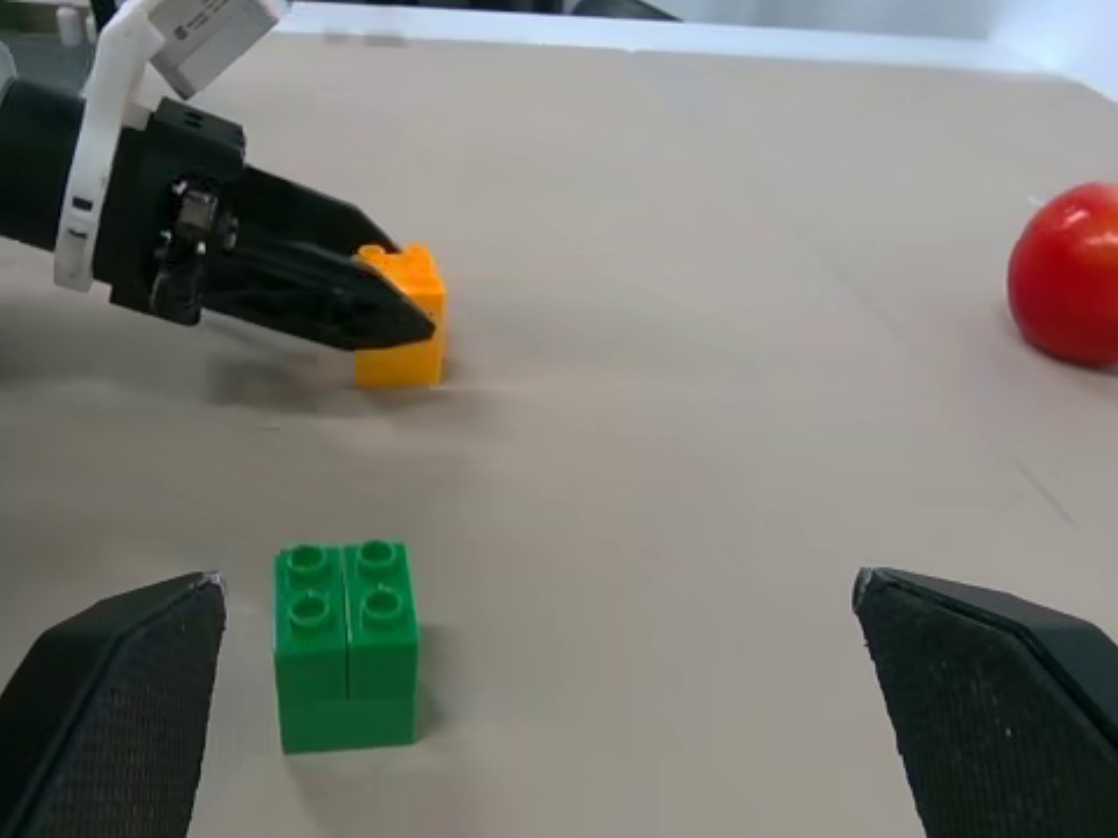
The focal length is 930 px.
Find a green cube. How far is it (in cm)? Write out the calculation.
Position in the image: (309, 570)
Edges: (310, 545), (310, 706)
Size in pixels = 706 − 545 = 161 px
Actual size ≈ 3.5 cm
Distance = focal length × actual size / size in pixels = 930 × 3.5 / 161 = 20.2 cm
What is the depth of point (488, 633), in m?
0.24
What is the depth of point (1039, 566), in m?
0.28
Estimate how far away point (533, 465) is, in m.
0.30
